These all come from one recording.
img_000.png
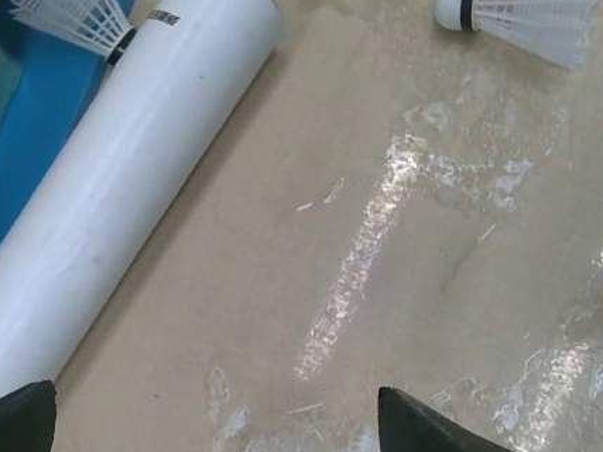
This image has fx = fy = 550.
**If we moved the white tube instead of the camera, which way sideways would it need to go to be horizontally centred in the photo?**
right

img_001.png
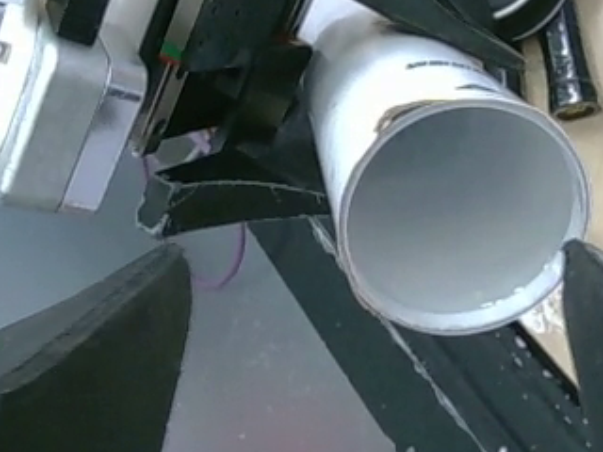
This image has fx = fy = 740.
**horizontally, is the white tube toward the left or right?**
right

